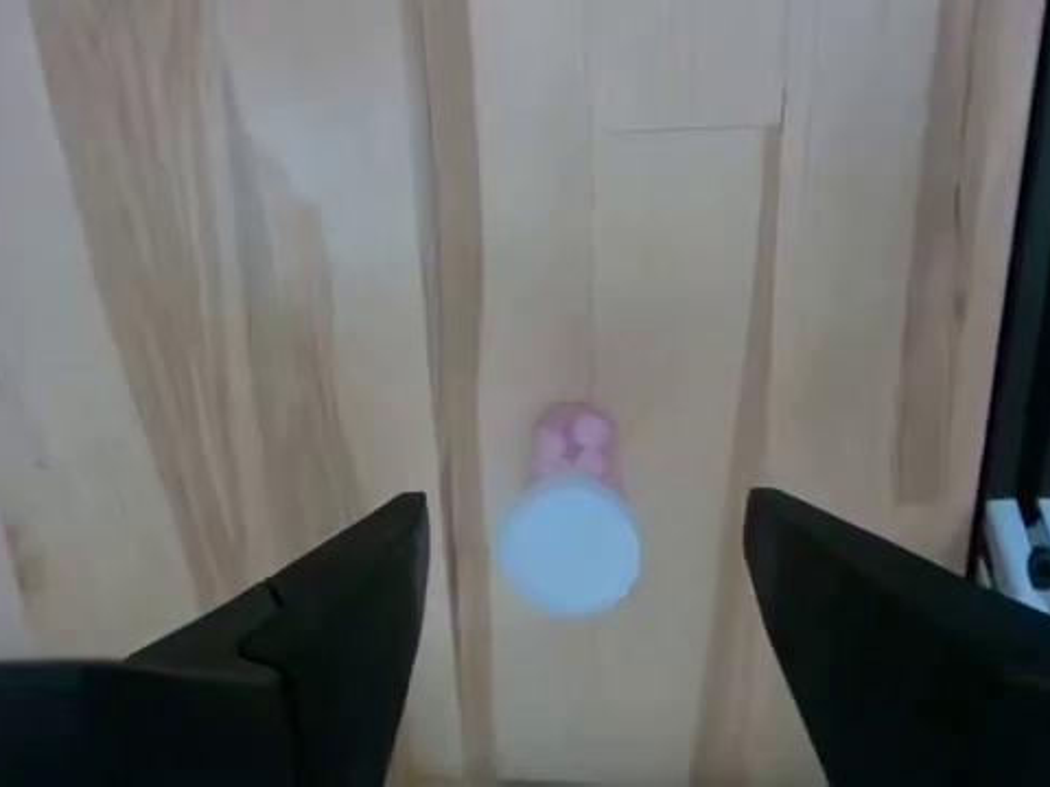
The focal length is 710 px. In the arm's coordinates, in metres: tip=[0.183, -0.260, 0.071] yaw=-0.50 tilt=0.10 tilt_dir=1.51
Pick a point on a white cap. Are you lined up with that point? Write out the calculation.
White cap: at (567, 536)
Going straight down, the gripper lands at: (583, 482)
Gap right in the picture ≈ -0.003 m
Gap up in the picture ≈ -0.011 m
Picture right, in the arm's axes = (cos(yaw), sin(yaw)) = (cos(-0.50), sin(-0.50)) = (0.878, -0.479)
Picture up, in the arm's axes = (-sin(yaw), cos(yaw)) = (0.479, 0.878)
Move = gap right × picture right + gap up × picture up = -0.003 × (0.878, -0.479) + (-0.011) × (0.479, 0.878) = (-0.008, -0.008) m
Target = tip + move = (0.183, -0.260) + (-0.008, -0.008) = (0.175, -0.268) m
Length of the move = √((-0.008)² + (-0.008)²) = 0.011 m
Lined up (within 0.02 m)? 0.011 < 0.02, so yes
